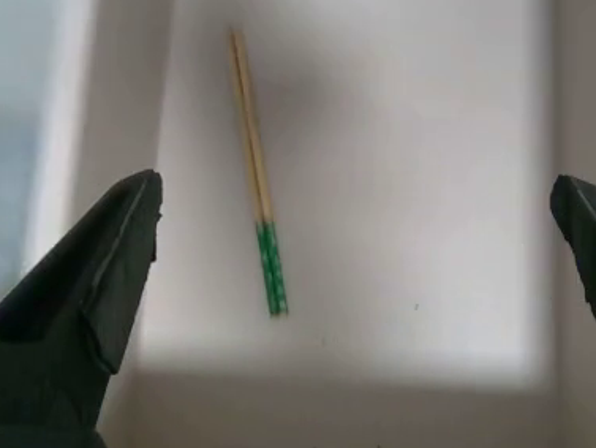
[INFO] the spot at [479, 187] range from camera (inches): 16.6
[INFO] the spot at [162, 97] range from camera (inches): 16.4
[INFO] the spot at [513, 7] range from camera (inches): 16.2
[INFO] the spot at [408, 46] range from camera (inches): 16.6
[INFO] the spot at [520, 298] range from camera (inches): 16.5
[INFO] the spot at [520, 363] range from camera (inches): 16.1
